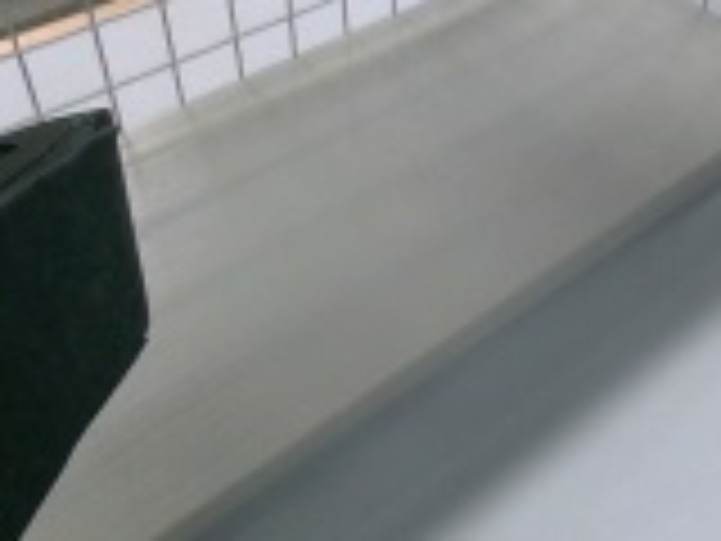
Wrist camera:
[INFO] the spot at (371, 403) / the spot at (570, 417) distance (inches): 2.3
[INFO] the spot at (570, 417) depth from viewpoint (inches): 11.4
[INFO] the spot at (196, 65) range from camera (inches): 16.4
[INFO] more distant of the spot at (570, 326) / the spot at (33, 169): spot at (570, 326)
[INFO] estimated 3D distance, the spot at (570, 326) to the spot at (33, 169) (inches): 9.8
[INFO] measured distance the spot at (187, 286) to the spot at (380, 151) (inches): 3.4
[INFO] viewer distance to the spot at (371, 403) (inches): 11.1
